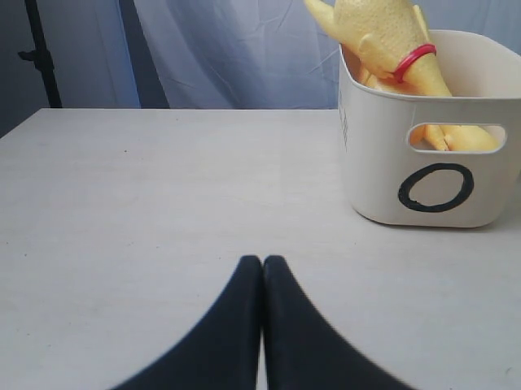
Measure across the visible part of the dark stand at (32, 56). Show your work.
True size ≈ 5.7 cm
Edge pixels: (23, 59), (49, 52)
Size in pixels = √((49 - 23)² + (59 - 52)²) = 27 px
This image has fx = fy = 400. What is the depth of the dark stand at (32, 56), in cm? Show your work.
Distance = focal length × true size / size in pixels = 400 × 5.7 / 27 = 84.4 cm
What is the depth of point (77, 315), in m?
0.343
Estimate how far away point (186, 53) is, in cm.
87.9
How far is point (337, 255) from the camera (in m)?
0.390
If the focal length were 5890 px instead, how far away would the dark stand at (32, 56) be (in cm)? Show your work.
Distance = focal length × true size / size in pixels = 5890 × 5.7 / 27 = 1243.4 cm
